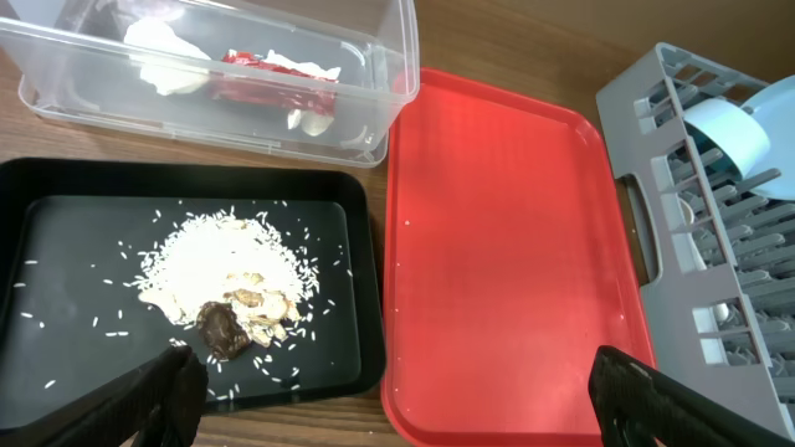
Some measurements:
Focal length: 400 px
(1) Are the gripper fingertips closer than 70 centimeters to the red wrapper at (255, 92)?
Solution: Yes
(2) In a straight line, how far is the black tray at (78, 205) from the fingertips? Round it.
Solution: 34 centimeters
